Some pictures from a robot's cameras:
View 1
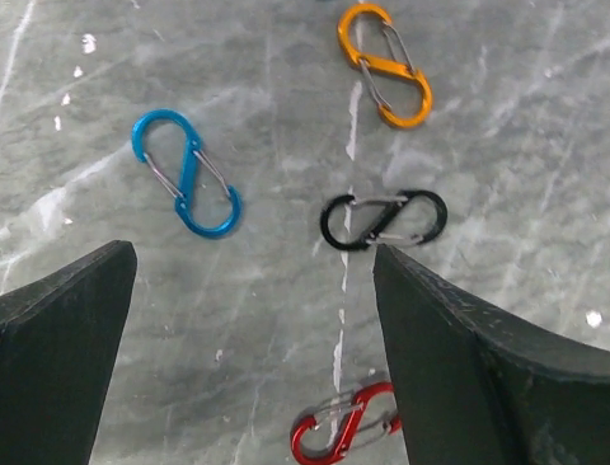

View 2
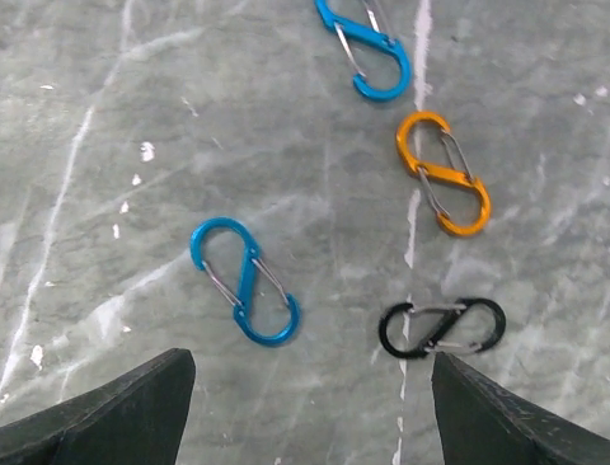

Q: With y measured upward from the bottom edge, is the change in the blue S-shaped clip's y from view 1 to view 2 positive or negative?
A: negative
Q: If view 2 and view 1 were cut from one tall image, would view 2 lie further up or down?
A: up
